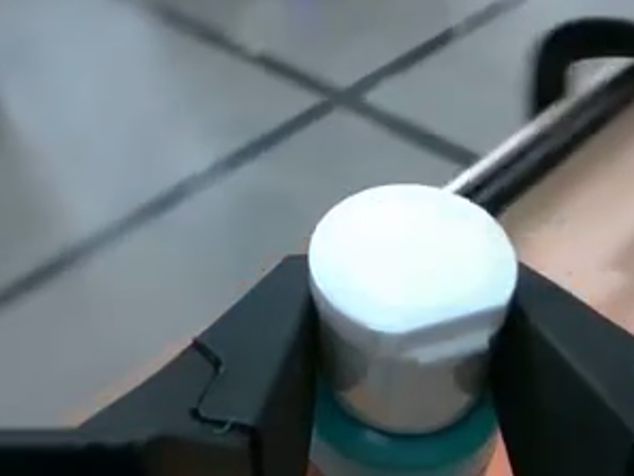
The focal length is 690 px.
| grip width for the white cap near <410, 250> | 2.2 cm |
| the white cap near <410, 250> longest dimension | 3.3 cm |
